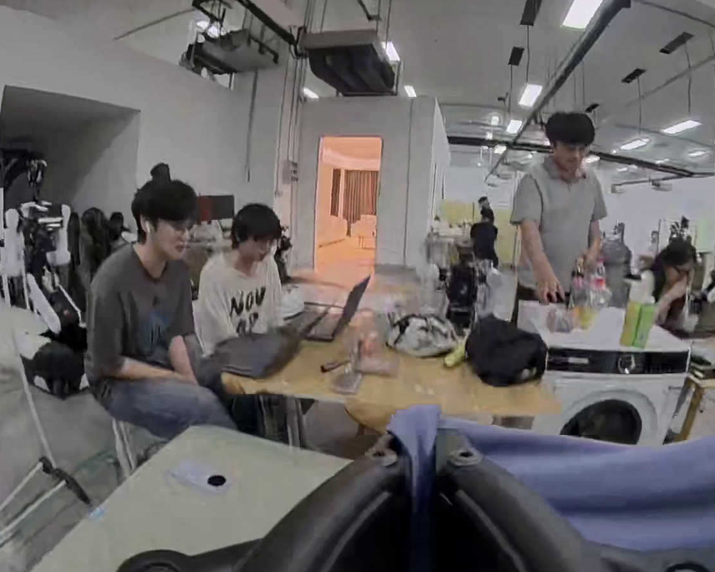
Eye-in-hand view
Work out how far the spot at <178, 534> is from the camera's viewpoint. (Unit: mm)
About 611 millimetres.
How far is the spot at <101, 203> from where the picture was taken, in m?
It's about 4.073 metres away.
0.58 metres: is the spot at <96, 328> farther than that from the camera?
Yes
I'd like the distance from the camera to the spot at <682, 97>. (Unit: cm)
That's 435.9 centimetres.
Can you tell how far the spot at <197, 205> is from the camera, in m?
It's roughly 1.160 metres from the lens.
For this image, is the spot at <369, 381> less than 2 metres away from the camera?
Yes
